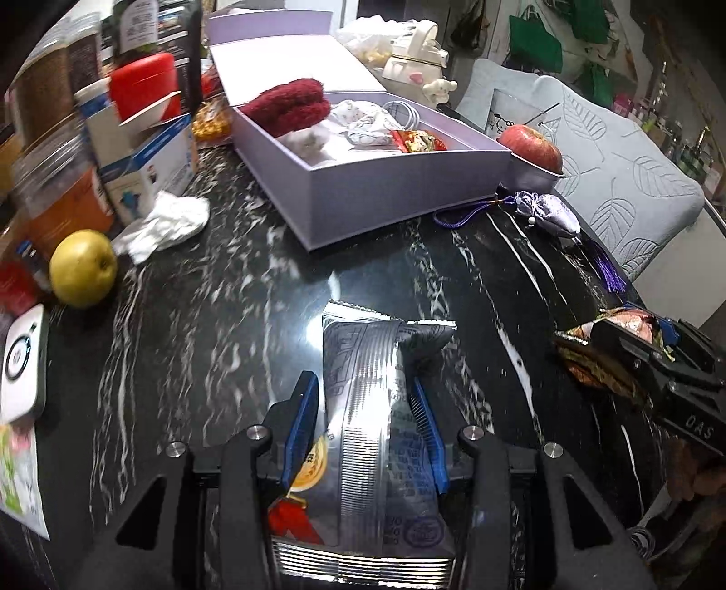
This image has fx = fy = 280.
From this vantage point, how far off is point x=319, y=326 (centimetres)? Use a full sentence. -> The photo places point x=319, y=326 at a depth of 14.9 centimetres.
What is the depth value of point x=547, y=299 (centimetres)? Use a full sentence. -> From where the picture was taken, point x=547, y=299 is about 18.2 centimetres away.
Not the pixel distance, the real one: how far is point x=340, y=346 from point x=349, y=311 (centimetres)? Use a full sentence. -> From point x=340, y=346 to point x=349, y=311 it is 2.5 centimetres.
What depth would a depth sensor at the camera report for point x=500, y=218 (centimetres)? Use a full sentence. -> Point x=500, y=218 has a depth from the camera of 24.0 centimetres.
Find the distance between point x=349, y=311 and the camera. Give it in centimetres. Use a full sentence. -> The depth of point x=349, y=311 is 12.5 centimetres.
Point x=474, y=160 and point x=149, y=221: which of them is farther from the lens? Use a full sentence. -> Between point x=474, y=160 and point x=149, y=221, the greater distance from the camera belongs to point x=474, y=160.
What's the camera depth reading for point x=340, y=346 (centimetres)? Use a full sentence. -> The distance between the lens and point x=340, y=346 is 10.5 centimetres.
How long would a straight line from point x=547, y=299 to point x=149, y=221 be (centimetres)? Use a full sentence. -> The segment joining point x=547, y=299 and point x=149, y=221 has a length of 31.4 centimetres.
